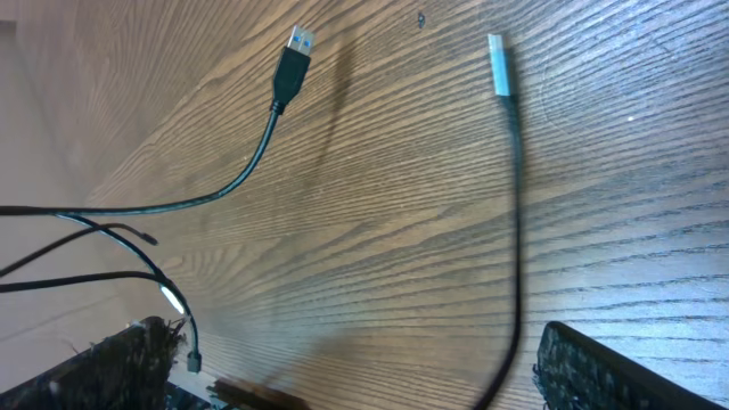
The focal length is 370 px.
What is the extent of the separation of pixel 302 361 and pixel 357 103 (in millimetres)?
275

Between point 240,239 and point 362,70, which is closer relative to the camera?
point 362,70

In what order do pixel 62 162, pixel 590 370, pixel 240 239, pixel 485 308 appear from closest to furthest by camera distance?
1. pixel 590 370
2. pixel 485 308
3. pixel 240 239
4. pixel 62 162

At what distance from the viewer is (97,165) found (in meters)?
0.663

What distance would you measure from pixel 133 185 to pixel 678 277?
63.6cm

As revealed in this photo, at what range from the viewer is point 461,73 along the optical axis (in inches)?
7.36

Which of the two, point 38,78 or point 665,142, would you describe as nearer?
point 665,142

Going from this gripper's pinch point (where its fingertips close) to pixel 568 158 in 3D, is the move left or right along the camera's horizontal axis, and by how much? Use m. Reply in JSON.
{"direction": "right", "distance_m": 0.094}

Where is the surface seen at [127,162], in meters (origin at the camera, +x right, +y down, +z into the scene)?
(-0.353, -0.062, 0.552)

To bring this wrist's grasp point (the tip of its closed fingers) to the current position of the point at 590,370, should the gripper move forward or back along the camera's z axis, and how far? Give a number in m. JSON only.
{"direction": "back", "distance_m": 0.021}

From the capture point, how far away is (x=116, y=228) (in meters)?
0.700

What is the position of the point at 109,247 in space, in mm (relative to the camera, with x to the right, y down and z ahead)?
(-530, 94, 772)

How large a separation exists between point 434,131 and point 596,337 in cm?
13.3

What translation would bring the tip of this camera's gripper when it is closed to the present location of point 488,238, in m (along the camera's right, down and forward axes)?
(0.070, -0.015, 0.109)

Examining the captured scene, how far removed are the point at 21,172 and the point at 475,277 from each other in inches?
37.90

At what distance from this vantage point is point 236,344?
0.480 m

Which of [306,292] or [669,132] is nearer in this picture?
[669,132]

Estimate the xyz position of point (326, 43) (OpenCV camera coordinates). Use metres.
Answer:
(-0.023, -0.103, 0.238)

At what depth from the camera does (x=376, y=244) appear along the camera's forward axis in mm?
261

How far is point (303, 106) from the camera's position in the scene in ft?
0.880

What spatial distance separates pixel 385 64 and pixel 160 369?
0.607ft

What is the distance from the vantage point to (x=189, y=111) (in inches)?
14.98

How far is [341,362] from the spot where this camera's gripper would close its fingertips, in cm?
26.5

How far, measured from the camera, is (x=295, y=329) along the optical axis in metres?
0.369

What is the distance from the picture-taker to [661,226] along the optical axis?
0.151 meters

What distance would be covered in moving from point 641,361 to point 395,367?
165mm

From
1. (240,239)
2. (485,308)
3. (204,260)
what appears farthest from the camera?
(204,260)
